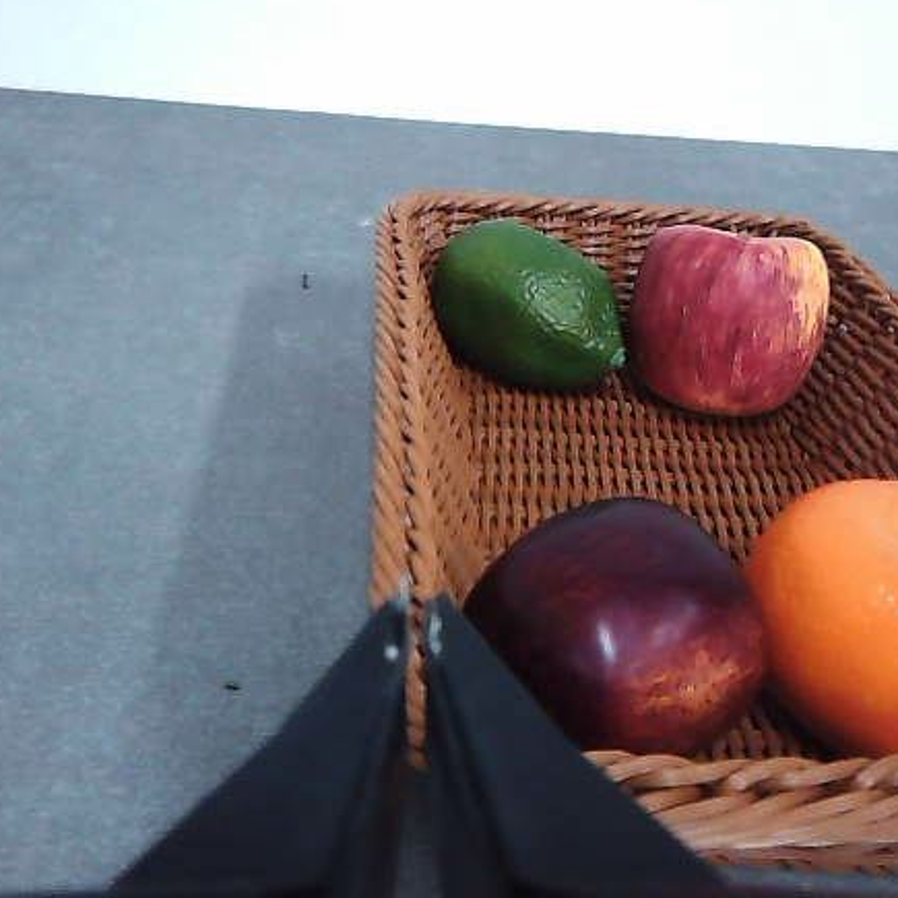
> Is the green fruit's width bigger than 0.05 m?
yes
> Let me know whether the red-yellow apple seen at (x=725, y=314) exceeds 0.03 m in width.
yes
